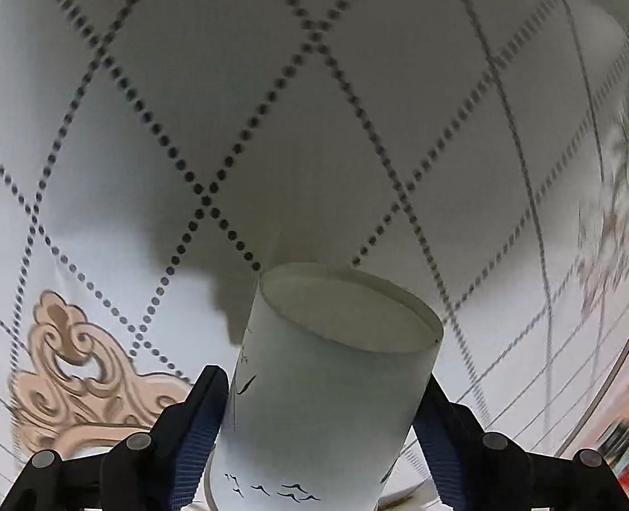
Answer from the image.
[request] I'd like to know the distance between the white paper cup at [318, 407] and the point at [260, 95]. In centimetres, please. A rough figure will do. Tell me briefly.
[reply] 8 cm
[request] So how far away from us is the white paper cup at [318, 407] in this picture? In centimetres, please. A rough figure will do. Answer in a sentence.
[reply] It's about 8 cm away.
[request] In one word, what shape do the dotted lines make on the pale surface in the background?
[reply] Diamonds
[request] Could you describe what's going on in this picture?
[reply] A black two-fingered gripper reaches in from the bottom of the view, with a pale cylinder, which looks like a paper cup, between its fingers. Behind it is a pale surface with a diamond pattern of dark dotted lines. An ornate, tan scroll-shaped piece shows at the lower left, and the right side is blurry.
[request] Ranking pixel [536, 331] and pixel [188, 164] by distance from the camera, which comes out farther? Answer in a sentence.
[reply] That would be pixel [536, 331].
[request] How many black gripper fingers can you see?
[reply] There are two black gripper fingers.
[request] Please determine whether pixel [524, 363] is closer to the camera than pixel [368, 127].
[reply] No
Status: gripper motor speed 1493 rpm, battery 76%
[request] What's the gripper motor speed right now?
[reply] The gripper motor speed is 1493 rpm.
